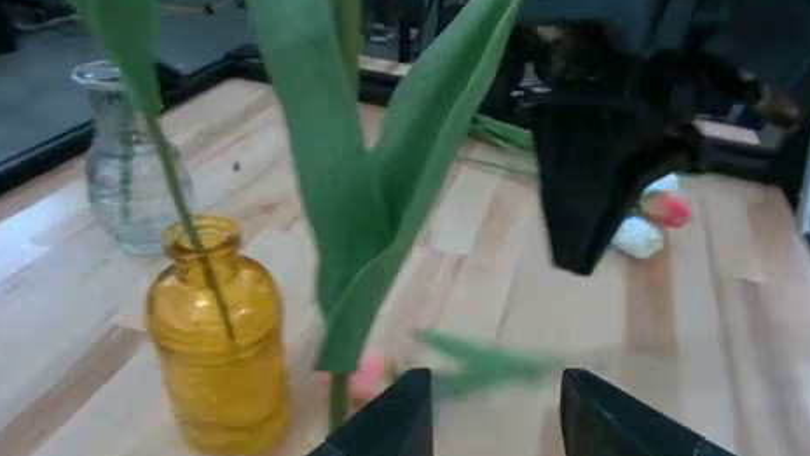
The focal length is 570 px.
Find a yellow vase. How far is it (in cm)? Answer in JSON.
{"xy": [224, 373], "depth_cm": 27.3}
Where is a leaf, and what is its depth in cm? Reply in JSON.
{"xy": [437, 98], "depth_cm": 11.1}
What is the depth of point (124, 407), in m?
0.330
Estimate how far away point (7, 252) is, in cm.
43.0
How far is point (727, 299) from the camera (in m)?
0.479
